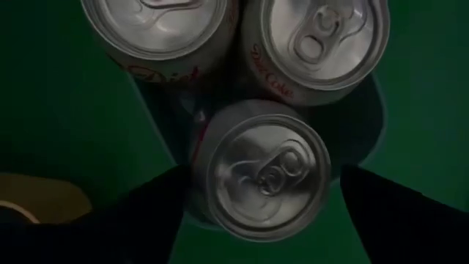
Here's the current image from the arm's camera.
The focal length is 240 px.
Which horizontal direction, as seen in the wrist camera image, should the silver-topped soda can @ (315, 40) be moved so it's aligned with the gripper?

left

To drag the silver-topped soda can @ (315, 40) across to the silver can @ (261, 162), does it go up or down in the image?

down

